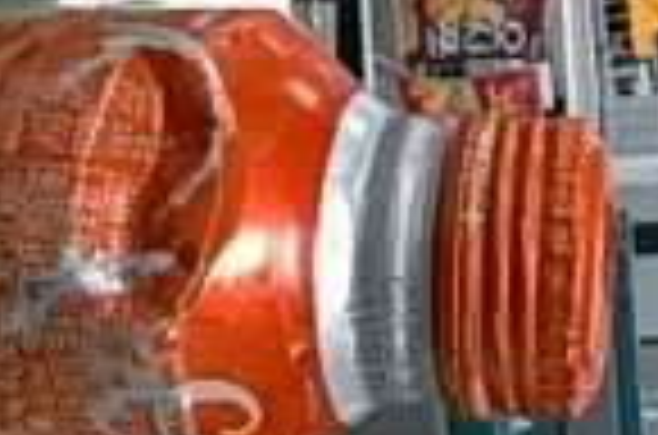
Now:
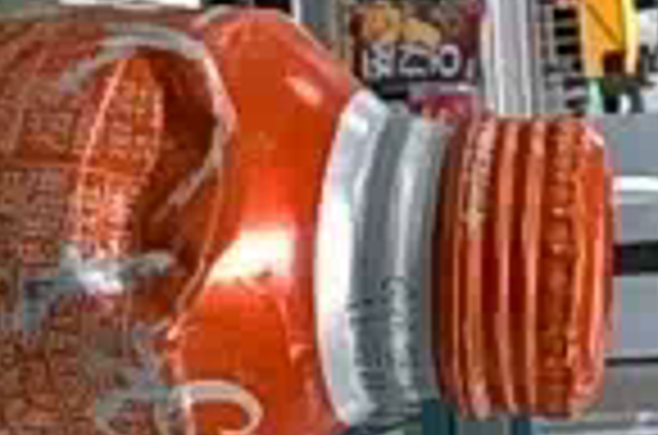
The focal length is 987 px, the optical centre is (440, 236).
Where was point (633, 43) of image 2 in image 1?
out of view
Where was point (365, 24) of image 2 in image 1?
[429, 2]
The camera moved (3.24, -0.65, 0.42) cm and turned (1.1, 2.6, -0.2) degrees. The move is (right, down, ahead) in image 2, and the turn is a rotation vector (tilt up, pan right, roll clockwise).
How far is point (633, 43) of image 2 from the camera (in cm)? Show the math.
Match in image 1: out of view, so can't triangulate
Depth by eye ~ 785.5 cm
